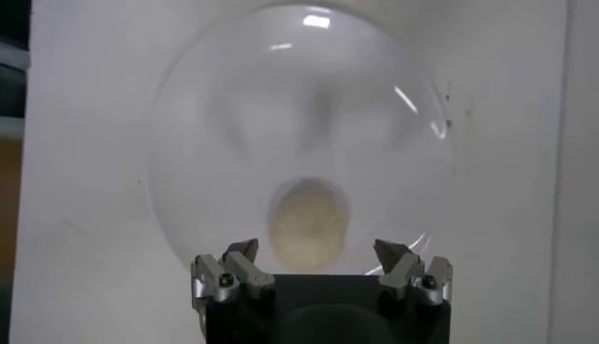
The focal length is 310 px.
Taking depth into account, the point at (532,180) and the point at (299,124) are 11 in apart.
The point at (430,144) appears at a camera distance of 13 in.
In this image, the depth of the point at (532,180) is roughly 15 in.
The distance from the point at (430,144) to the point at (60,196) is 15 in.
